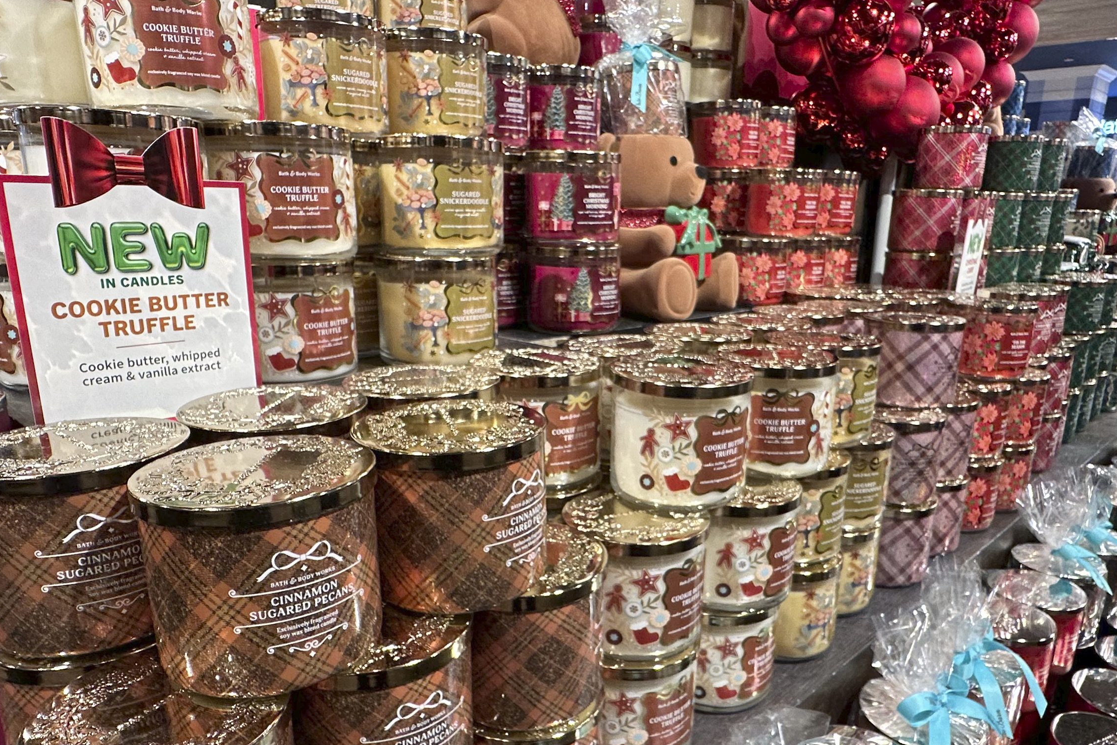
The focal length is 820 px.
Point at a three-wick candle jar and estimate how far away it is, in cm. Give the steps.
Pixel: (259, 561)
Endpoints: (246, 696), (273, 436)
Apparent size = √((273 - 246)² + (696 - 436)²) = 261 px
True size ≈ 10.9 cm
Depth = focal length × true size / apparent size = 820 × 10.9 / 261 = 34.2 cm
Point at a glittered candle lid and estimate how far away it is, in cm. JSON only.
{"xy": [139, 743], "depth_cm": 33.3}
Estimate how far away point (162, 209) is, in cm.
42.3
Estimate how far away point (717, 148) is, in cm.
91.1
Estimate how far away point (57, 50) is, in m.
0.487
